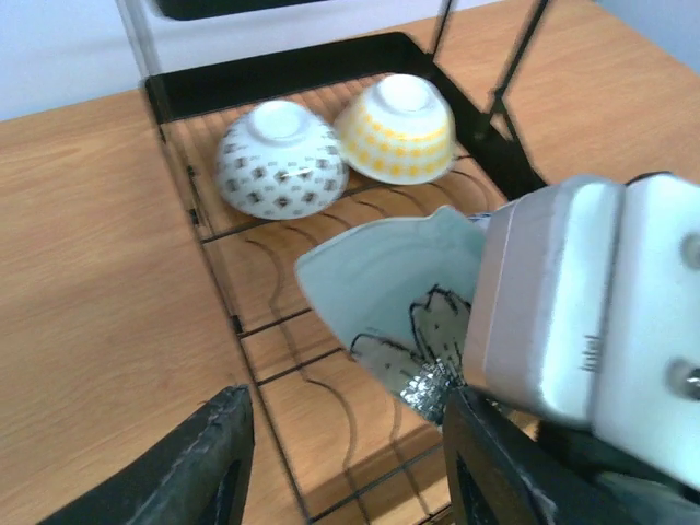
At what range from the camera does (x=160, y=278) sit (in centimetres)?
35.2

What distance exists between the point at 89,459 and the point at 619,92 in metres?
0.70

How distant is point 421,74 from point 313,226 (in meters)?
0.21

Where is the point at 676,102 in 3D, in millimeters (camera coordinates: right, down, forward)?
(441, -210, 567)

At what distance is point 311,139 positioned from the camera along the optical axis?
36.0 cm

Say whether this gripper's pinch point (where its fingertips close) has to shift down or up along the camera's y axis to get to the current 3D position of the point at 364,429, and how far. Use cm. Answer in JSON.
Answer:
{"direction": "down", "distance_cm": 8.8}

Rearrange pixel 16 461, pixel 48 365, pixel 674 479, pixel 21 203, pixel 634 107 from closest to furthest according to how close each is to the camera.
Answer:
pixel 674 479 → pixel 16 461 → pixel 48 365 → pixel 21 203 → pixel 634 107

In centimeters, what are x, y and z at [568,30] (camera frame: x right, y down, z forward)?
(33.3, -34.4, 63.7)

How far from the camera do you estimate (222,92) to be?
1.381 feet

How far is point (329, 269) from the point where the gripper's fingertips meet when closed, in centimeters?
7.5

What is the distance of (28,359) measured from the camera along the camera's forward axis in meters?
0.31

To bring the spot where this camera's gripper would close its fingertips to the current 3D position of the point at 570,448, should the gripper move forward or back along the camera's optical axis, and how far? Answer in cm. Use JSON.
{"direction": "back", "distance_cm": 3.3}

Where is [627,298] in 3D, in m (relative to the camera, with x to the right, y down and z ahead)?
(0.041, 0.006, 0.062)

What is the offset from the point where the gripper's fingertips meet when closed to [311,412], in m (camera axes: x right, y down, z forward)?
(-0.026, 0.077, 0.213)

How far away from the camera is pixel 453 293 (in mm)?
152

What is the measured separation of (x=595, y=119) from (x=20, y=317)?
2.076ft

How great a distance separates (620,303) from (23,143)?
508 mm

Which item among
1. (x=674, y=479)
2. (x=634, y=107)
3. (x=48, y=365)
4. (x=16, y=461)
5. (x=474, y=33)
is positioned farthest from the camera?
(x=474, y=33)

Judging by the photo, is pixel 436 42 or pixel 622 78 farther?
pixel 622 78

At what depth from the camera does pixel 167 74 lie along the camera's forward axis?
38.1cm

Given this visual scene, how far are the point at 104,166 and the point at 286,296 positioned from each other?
22.4cm

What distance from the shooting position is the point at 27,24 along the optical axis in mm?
375

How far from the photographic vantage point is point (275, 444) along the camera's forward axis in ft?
0.97

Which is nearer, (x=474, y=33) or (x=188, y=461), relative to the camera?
(x=188, y=461)

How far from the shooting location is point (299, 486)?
283 mm

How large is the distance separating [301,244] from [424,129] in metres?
0.15

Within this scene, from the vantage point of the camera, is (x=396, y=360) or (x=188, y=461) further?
(x=396, y=360)
